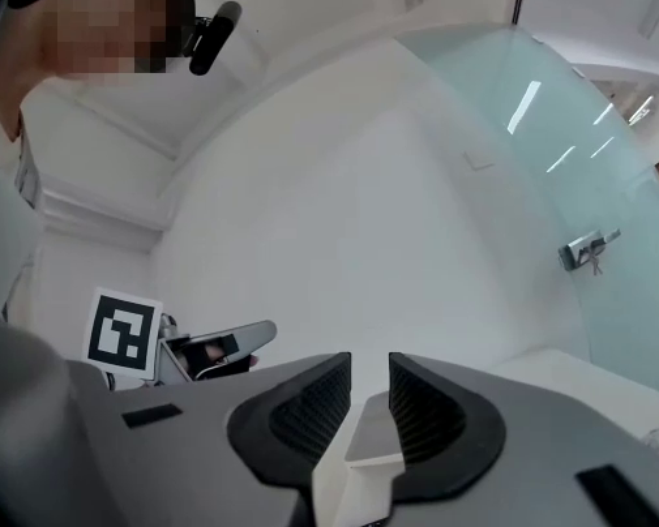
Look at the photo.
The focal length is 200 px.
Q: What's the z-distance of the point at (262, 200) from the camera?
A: 35.9 in
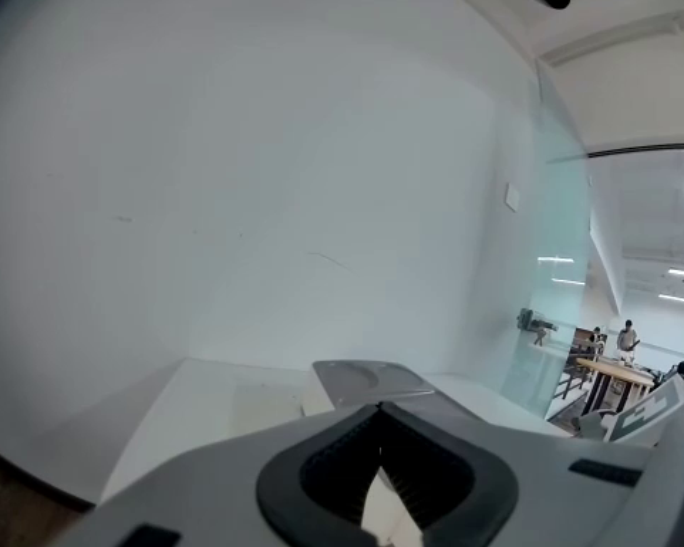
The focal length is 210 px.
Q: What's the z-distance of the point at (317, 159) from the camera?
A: 17.5 in
